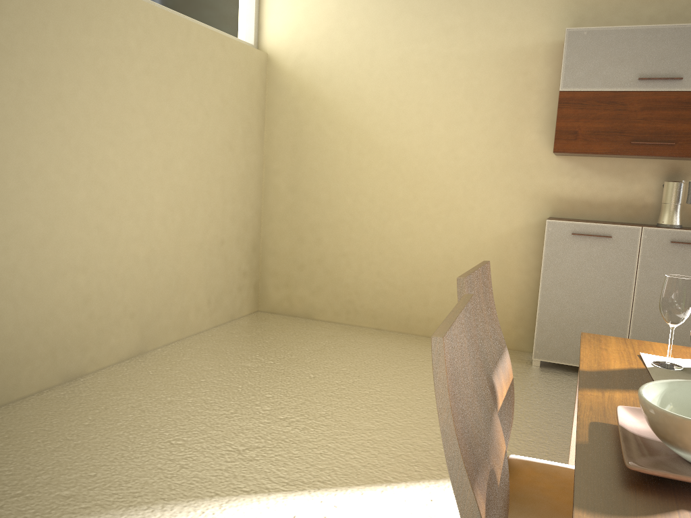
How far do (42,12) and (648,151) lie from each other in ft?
11.5

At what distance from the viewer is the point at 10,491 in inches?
87.7

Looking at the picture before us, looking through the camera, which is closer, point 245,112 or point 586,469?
point 586,469

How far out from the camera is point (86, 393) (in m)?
3.21

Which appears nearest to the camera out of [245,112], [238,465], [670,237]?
[238,465]

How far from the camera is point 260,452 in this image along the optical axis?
2647mm

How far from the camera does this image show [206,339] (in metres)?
4.34

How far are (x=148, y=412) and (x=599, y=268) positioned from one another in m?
2.88

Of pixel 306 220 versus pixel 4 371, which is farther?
pixel 306 220

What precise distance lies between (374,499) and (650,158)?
2.95m

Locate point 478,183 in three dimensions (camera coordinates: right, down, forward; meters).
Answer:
(0.99, -0.57, 4.46)

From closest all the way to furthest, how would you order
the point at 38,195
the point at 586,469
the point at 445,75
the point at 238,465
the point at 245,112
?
the point at 586,469
the point at 238,465
the point at 38,195
the point at 445,75
the point at 245,112

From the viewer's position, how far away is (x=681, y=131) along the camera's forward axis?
12.0ft

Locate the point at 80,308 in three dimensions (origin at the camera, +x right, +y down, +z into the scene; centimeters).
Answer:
(-150, 28, 339)

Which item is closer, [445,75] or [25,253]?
[25,253]

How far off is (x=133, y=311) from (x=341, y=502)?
2.10m

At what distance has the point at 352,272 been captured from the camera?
4920 mm

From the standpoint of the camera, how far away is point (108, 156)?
3.47m

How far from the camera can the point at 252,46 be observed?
495cm

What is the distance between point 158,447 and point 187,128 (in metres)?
2.28

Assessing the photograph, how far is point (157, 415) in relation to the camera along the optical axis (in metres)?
2.98

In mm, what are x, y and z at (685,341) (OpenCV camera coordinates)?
(2138, 519, 3758)

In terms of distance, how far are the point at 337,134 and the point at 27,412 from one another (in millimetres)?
2995
